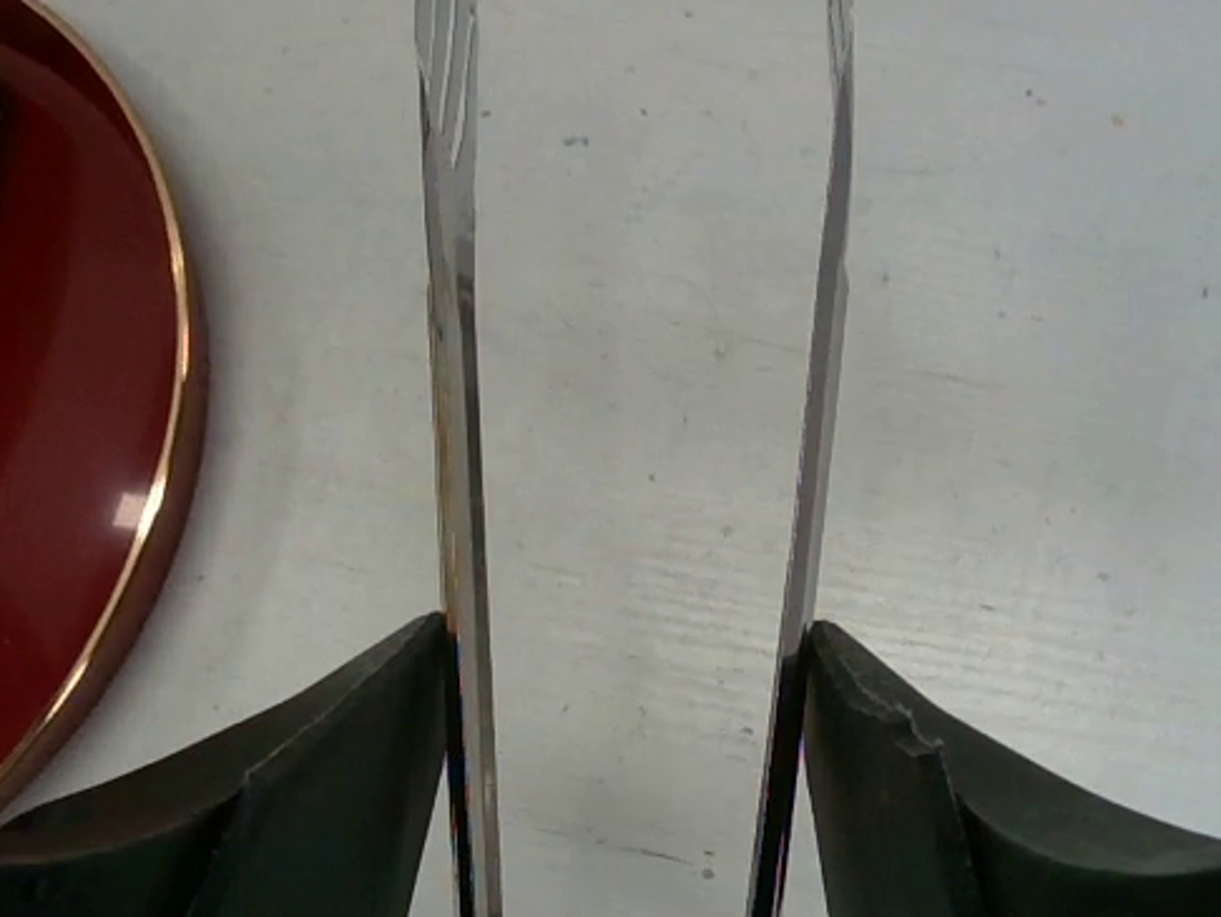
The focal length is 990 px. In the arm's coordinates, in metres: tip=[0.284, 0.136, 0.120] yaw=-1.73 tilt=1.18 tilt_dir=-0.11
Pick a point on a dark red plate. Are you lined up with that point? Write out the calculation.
Dark red plate: at (43, 491)
Where the gripper would land if lowered vertically: (682, 719)
Offset right in the picture ≈ -0.175 m
Offset up in the picture ≈ 0.060 m
Picture right, in the arm's axes = (cos(yaw), sin(yaw)) = (cos(-1.73), sin(-1.73)) = (-0.159, -0.987)
Picture up, in the arm's axes = (-sin(yaw), cos(yaw)) = (0.987, -0.159)
Move = offset right × picture right + offset up × picture up = -0.175 × (-0.159, -0.987) + 0.060 × (0.987, -0.159) = (0.087, 0.163) m
Target = tip + move = (0.284, 0.136) + (0.087, 0.163) = (0.371, 0.299) m
Distance to move = √(0.087² + 0.163²) = 0.185 m
Lined up (within 0.02 m)? 0.185 ≥ 0.02, so no
